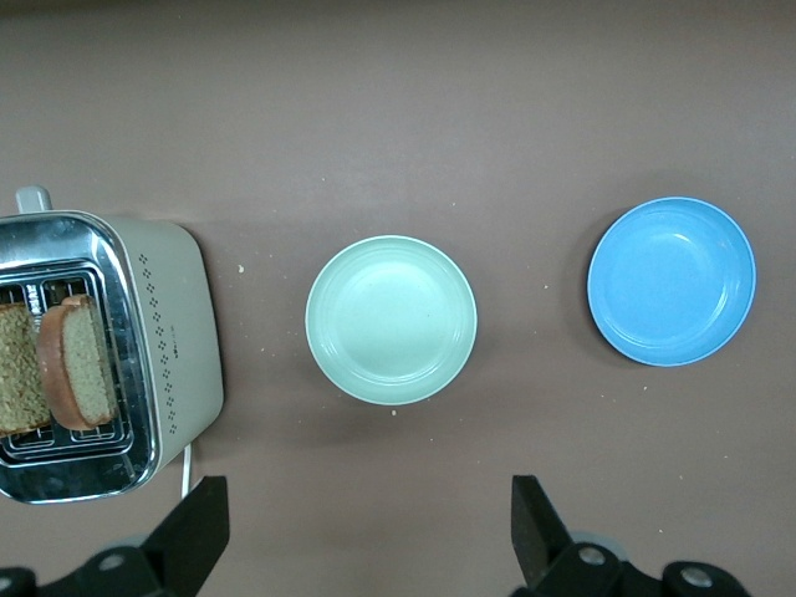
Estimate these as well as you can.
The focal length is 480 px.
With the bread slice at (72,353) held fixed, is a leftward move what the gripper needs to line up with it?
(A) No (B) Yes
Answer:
B
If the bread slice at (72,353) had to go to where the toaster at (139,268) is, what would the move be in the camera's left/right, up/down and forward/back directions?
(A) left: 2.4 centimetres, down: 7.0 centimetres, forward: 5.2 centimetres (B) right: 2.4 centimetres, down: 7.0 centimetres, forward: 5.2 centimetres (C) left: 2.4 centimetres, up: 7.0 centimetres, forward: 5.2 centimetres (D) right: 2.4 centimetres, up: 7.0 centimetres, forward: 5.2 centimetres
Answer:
D
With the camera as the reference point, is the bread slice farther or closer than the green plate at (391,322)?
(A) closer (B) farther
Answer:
A
